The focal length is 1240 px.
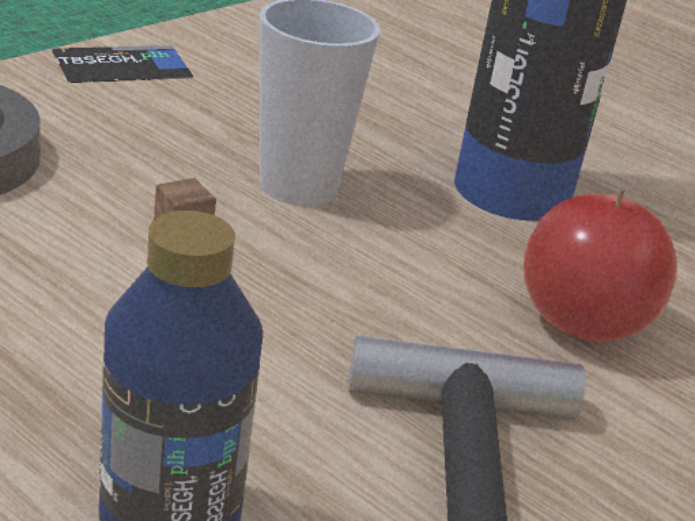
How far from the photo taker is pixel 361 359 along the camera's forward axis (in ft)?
1.880

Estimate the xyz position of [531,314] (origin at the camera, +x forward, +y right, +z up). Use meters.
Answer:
(0.667, 0.100, -0.029)

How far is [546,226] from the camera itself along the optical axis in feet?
2.077

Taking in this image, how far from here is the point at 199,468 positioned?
0.457 meters

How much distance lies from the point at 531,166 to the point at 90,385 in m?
0.305

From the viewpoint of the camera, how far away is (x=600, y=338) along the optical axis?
63.1 cm

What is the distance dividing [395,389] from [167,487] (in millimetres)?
150

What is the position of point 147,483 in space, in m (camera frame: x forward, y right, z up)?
(0.460, -0.075, -0.083)

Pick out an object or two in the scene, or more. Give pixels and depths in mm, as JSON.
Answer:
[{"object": "card", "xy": [121, 63], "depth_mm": 864}, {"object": "hammer", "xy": [475, 494], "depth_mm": 500}, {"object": "cup", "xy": [310, 94], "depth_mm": 687}]

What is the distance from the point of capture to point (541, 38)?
695 millimetres

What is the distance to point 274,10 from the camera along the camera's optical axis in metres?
0.709

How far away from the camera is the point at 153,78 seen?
850 millimetres

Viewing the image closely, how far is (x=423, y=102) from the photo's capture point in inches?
34.71
